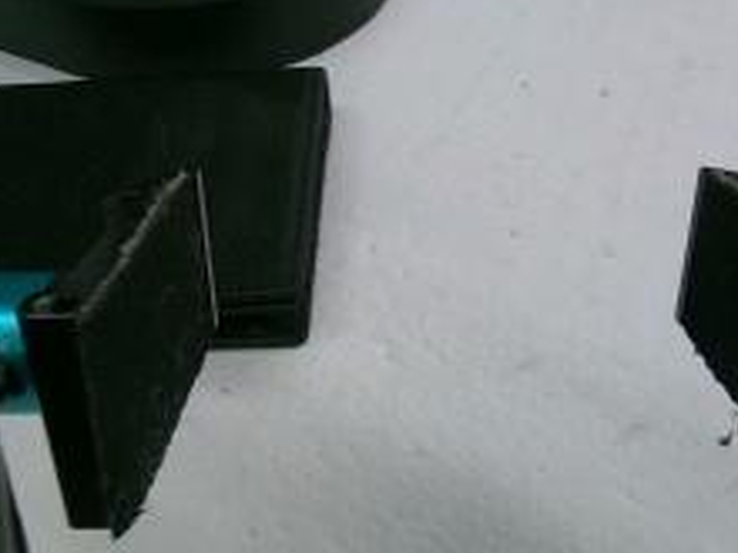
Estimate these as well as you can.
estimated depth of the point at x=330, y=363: 17 centimeters.
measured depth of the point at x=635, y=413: 15 centimeters.
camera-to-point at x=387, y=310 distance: 18 centimeters.
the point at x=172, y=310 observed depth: 9 centimeters.
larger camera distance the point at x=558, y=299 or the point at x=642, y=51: The point at x=642, y=51.
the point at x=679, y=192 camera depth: 20 centimeters.
